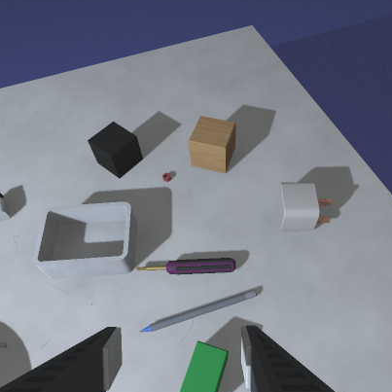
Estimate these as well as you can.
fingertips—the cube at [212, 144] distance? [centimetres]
30.7 centimetres.
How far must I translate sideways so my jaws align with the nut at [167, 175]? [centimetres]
I'd say 4.2 centimetres left.
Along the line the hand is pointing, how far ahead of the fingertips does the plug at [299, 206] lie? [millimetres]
That'd be 239 millimetres.
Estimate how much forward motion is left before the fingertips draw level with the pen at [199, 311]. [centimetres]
21.1 centimetres or so.
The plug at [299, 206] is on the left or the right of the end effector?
Right, I think.
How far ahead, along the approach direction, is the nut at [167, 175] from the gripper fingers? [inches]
Roughly 12.6 inches ahead of the tips.
